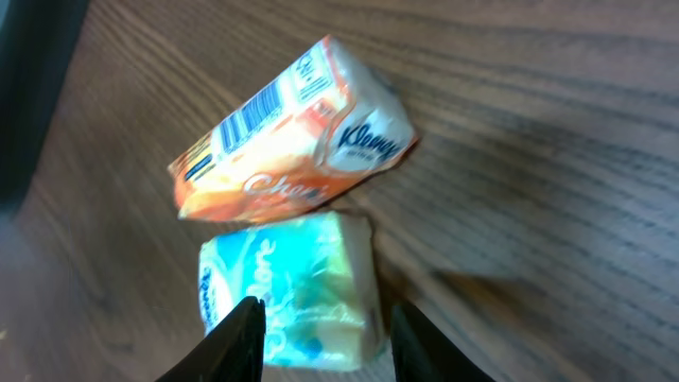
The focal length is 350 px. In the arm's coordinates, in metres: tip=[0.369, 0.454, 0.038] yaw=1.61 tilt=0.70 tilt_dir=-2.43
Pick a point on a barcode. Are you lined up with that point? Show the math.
Barcode: pixel (241, 125)
Going straight down, the gripper lands at: (360, 304)
Gap right in the picture ≈ -0.031 m
Gap up in the picture ≈ 0.056 m
Picture right, in the arm's axes = (cos(yaw), sin(yaw)) = (cos(1.61), sin(1.61)) = (-0.039, 0.999)
Picture up, in the arm's axes = (-sin(yaw), cos(yaw)) = (-0.999, -0.039)
Move = gap right · picture right + gap up · picture up = -0.031 · (-0.039, 0.999) + 0.056 · (-0.999, -0.039) = (-0.055, -0.033) m
Target = tip + move = (0.369, 0.454) + (-0.055, -0.033) = (0.314, 0.421) m
Distance to move = √((-0.055)² + (-0.033)²) = 0.064 m
Lined up (within 0.02 m)? 0.064 ≥ 0.02, so no
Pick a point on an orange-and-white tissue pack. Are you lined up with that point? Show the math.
Orange-and-white tissue pack: pixel (321, 132)
Going straight down, the gripper lands at: (360, 304)
Gap right in the picture ≈ -0.004 m
Gap up in the picture ≈ 0.051 m
Picture right, in the arm's axes = (cos(yaw), sin(yaw)) = (cos(1.61), sin(1.61)) = (-0.039, 0.999)
Picture up, in the arm's axes = (-sin(yaw), cos(yaw)) = (-0.999, -0.039)
Move = gap right · picture right + gap up · picture up = -0.004 · (-0.039, 0.999) + 0.051 · (-0.999, -0.039) = (-0.051, -0.006) m
Target = tip + move = (0.369, 0.454) + (-0.051, -0.006) = (0.318, 0.448) m
Distance to move = √((-0.051)² + (-0.006)²) = 0.051 m
Lined up (within 0.02 m)? 0.051 ≥ 0.02, so no
